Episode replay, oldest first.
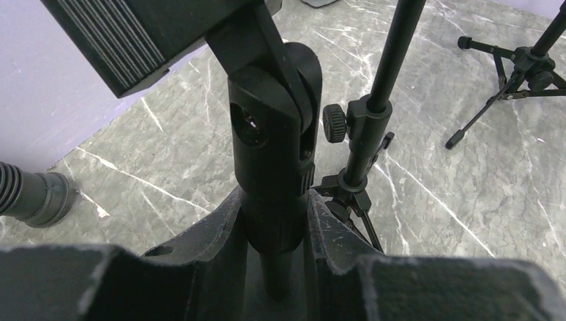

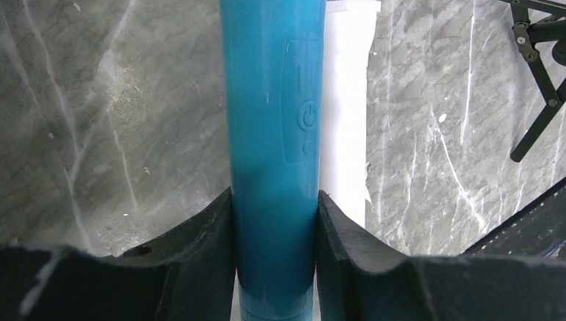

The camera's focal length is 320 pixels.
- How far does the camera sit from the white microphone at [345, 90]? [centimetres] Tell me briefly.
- The white microphone at [345, 90] sits about 17.7 cm away.
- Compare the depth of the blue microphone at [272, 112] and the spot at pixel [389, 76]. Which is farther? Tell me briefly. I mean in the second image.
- The spot at pixel [389, 76] is the more distant one.
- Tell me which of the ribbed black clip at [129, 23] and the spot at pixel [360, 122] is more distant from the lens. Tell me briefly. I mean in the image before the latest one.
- The spot at pixel [360, 122] is deeper.
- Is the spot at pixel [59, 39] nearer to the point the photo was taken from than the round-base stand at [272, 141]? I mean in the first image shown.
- no
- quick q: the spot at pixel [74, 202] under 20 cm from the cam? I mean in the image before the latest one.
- no
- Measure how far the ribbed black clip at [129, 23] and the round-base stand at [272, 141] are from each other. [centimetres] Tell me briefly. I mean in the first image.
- About 4.2 cm.
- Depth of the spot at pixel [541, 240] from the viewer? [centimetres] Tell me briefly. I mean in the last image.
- Depth: 32.7 cm.
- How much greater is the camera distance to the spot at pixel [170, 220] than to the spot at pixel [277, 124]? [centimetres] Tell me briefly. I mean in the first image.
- It's 22.8 cm deeper.
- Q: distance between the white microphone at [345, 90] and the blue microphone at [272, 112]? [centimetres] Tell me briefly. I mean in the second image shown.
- roughly 9.3 cm
